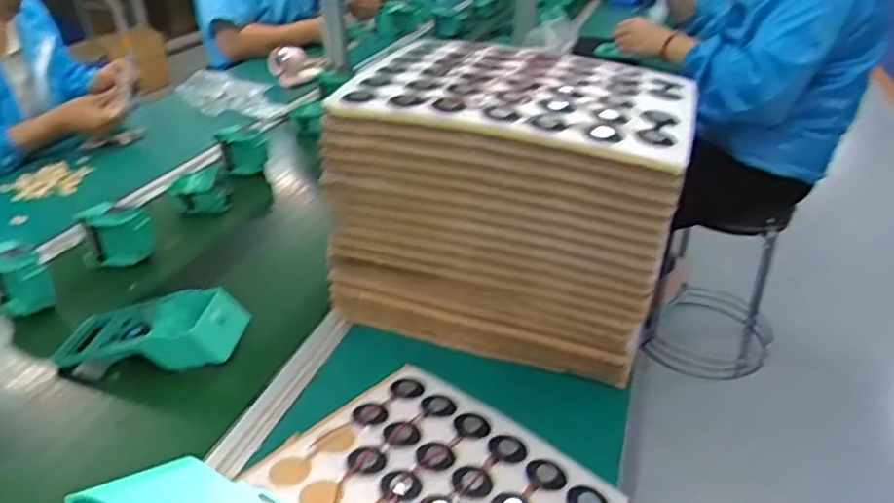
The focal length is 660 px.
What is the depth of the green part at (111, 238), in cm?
84.3
